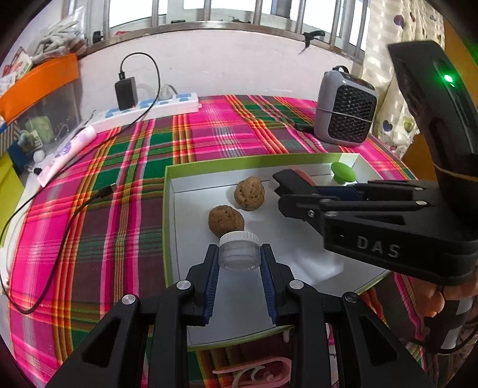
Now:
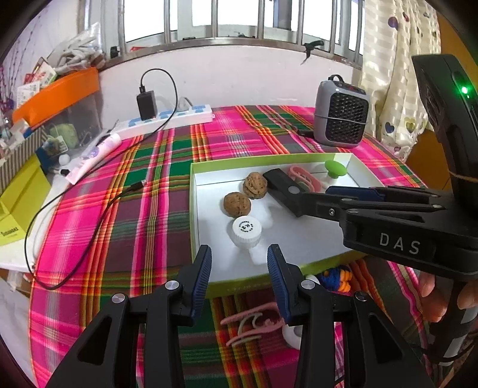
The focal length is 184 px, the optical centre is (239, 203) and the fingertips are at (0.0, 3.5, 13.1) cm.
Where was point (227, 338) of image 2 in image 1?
[218, 386]
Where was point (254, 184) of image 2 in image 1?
[248, 191]
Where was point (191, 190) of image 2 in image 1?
[165, 200]
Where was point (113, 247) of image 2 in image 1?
[79, 270]
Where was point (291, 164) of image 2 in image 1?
[290, 166]
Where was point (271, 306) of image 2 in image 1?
[274, 360]
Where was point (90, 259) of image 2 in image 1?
[57, 283]
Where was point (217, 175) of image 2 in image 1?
[198, 180]
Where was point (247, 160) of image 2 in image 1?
[236, 161]
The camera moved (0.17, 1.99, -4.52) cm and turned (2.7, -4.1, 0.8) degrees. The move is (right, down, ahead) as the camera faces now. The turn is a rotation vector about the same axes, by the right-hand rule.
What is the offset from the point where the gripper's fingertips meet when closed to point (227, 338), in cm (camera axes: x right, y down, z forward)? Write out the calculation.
Same point in image 1: (218, 386)
Lens distortion: too large to triangulate
Depth by eye ≈ 11.3 cm
Right of the camera ≈ -0.9 cm
Down from the camera ≈ 10.4 cm
From the fingertips = (right, down, depth) - fingertips = (-0.9, 10.4, 11.3) - (0.0, 3.5, 13.1) = (-0.9, 6.9, -1.8) cm
Would closing now pinch that exact spot? no
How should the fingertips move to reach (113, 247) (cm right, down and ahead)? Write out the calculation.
Same point in image 1: (79, 270)
Lens distortion: too large to triangulate
Depth by eye ≈ 16.4 cm
Right of the camera ≈ -13.9 cm
Down from the camera ≈ 4.9 cm
From the fingertips = (right, down, depth) - fingertips = (-13.9, 4.9, 16.4) - (0.0, 3.5, 13.1) = (-13.9, 1.4, 3.3) cm
Would closing now pinch that exact spot? no
